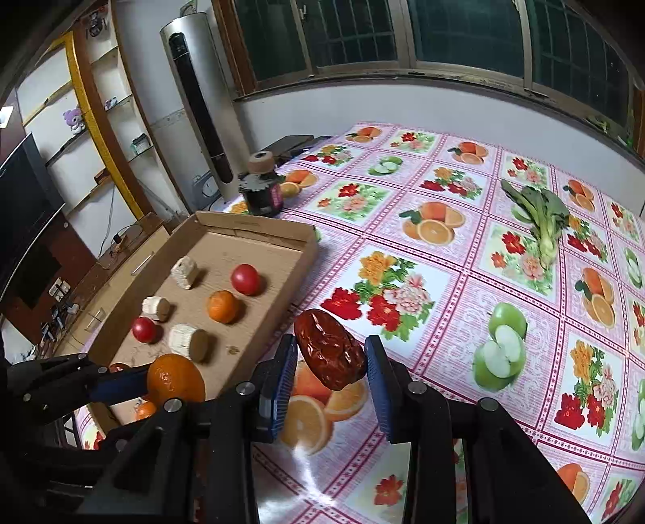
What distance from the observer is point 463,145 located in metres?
0.400

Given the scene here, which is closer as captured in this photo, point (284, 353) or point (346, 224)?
point (284, 353)

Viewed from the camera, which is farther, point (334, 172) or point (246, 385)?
point (334, 172)

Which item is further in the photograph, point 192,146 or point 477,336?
point 192,146

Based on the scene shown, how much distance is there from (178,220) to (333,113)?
1486 mm

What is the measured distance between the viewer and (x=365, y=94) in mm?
1071

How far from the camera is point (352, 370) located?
0.104 metres

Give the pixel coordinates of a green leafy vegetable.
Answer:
(542,217)

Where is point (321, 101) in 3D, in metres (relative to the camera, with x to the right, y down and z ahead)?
(-0.045, -1.081, 1.250)

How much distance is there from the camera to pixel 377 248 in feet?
0.892

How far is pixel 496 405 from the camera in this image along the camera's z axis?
6.1 centimetres

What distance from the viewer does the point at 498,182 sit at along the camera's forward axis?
12.71 inches

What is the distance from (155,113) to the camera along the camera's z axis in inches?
50.43

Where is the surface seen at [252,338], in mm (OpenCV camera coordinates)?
(-59, 47, 182)

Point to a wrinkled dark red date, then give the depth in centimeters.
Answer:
[329,354], 10.7 centimeters

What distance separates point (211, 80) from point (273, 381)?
6.605 feet

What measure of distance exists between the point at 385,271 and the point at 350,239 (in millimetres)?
65

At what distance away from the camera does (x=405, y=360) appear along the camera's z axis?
7.29 inches

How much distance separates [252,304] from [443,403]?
21.1 cm
